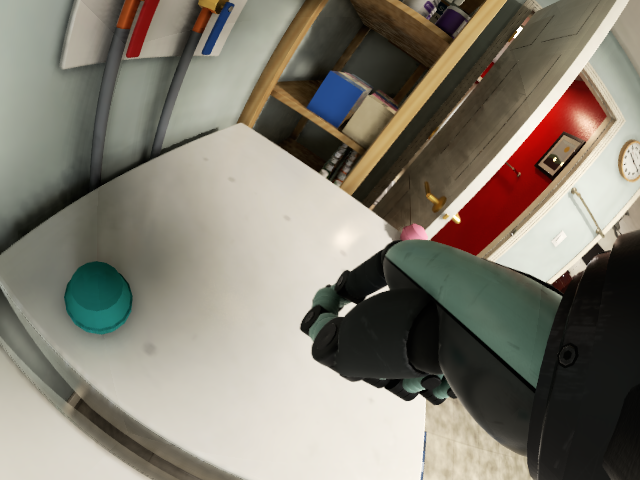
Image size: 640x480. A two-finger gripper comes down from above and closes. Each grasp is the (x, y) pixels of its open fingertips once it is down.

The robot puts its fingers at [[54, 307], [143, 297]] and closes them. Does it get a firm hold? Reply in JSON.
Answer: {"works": true}

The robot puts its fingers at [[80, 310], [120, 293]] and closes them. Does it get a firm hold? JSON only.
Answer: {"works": false, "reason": "too_narrow"}

